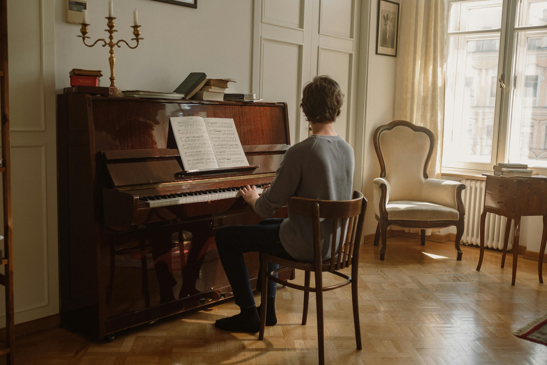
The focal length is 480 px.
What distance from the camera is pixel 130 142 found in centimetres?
244

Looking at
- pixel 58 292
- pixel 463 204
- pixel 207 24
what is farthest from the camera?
pixel 463 204

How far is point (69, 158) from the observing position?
245cm

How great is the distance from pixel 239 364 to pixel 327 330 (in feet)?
1.97

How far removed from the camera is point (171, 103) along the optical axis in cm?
262

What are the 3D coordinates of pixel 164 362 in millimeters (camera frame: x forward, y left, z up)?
(2256, 513, -845)

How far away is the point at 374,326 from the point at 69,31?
2295 millimetres

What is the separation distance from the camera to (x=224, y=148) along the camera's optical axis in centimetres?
275

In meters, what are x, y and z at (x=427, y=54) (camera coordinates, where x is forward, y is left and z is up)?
(4.55, -1.46, 1.22)

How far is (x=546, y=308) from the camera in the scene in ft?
9.93

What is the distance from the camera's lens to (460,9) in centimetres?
466

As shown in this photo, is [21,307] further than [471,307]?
No

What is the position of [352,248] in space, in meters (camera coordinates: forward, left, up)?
(4.12, -0.68, -0.56)

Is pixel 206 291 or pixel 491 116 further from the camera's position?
pixel 491 116

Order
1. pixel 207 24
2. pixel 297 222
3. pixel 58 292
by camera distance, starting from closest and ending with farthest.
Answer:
pixel 297 222
pixel 58 292
pixel 207 24

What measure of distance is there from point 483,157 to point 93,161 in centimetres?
373

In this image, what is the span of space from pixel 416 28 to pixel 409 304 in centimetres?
273

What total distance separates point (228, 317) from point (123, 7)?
72.0 inches

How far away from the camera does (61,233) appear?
2568 millimetres

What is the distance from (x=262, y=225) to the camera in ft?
7.84

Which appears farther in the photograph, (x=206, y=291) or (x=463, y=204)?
(x=463, y=204)

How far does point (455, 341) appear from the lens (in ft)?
8.31

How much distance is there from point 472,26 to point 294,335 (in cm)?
357
